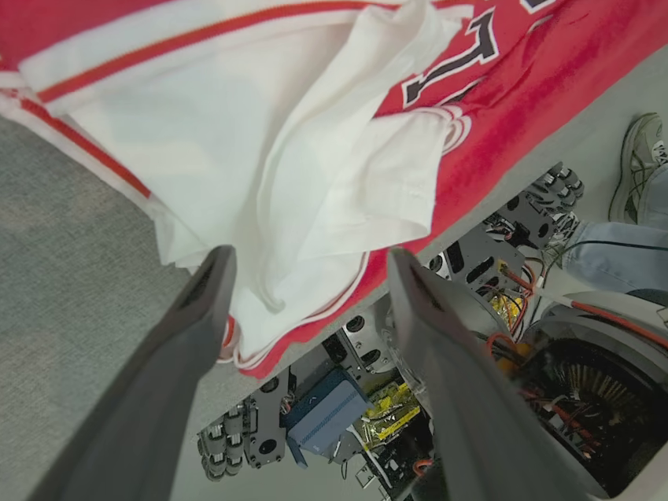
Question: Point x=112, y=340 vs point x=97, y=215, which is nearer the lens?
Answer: point x=97, y=215

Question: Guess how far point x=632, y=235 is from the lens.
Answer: around 83.5cm

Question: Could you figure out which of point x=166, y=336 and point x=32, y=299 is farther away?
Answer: point x=32, y=299

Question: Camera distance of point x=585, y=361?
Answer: around 35.3cm

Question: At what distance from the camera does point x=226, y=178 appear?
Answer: around 13.4cm

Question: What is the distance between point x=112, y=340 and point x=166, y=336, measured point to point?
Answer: around 11.5cm

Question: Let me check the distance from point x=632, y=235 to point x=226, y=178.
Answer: around 96.0cm

